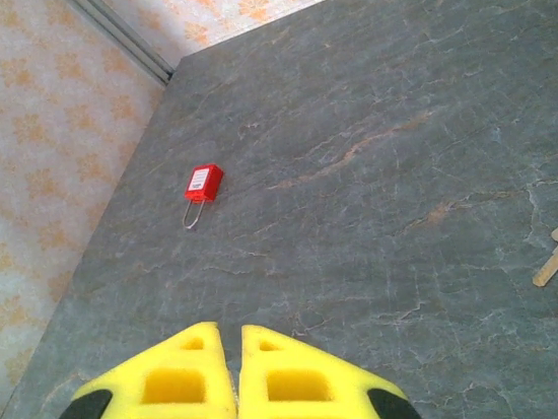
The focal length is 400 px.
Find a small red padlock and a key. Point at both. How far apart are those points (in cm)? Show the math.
Small red padlock: at (205, 180), depth ≈ 49.7 cm
Key: at (543, 276), depth ≈ 24.5 cm
Gap across the image ≈ 24.1 cm
Depth gap = 49.7 - 24.5 = 25.2 cm
Straight-line distance = √(gap across the image² + depth gap²) = √(24.1² + 25.2²) = 34.9 cm
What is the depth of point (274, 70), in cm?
56.1
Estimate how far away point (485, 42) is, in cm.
35.9
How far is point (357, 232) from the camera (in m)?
0.35
